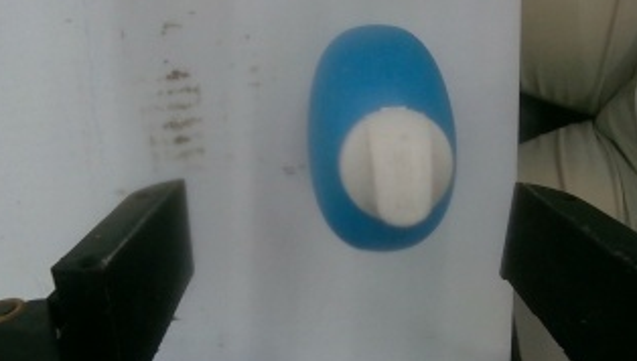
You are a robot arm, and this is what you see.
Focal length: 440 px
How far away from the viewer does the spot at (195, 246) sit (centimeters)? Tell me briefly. 32.1 centimeters.
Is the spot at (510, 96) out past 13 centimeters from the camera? yep
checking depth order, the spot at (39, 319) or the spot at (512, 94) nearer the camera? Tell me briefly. It looks like the spot at (39, 319) is nearer.
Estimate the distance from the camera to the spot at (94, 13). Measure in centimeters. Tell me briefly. It's about 30.1 centimeters away.
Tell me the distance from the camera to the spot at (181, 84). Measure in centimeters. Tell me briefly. The spot at (181, 84) sits about 30.7 centimeters away.
